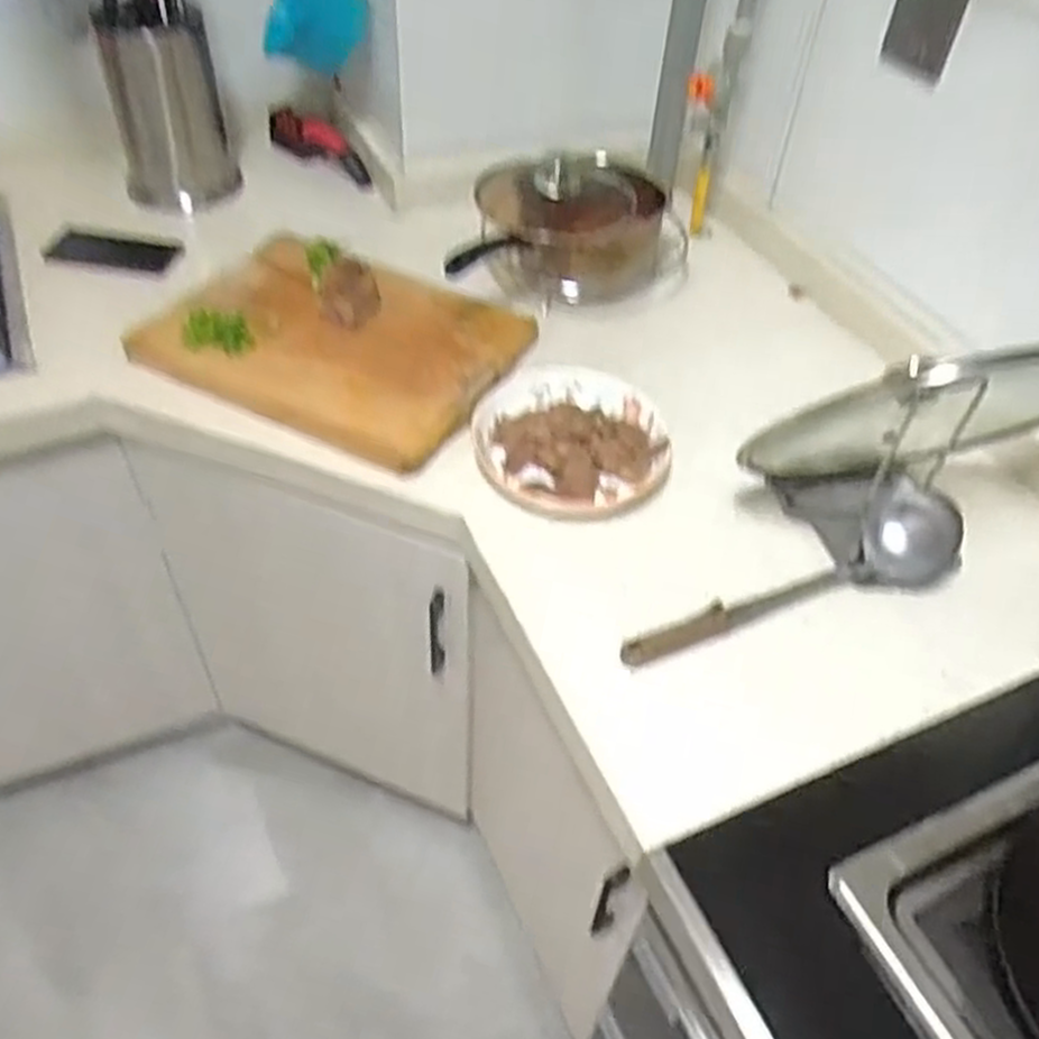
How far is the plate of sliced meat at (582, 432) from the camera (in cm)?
92.9
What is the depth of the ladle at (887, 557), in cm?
78.5
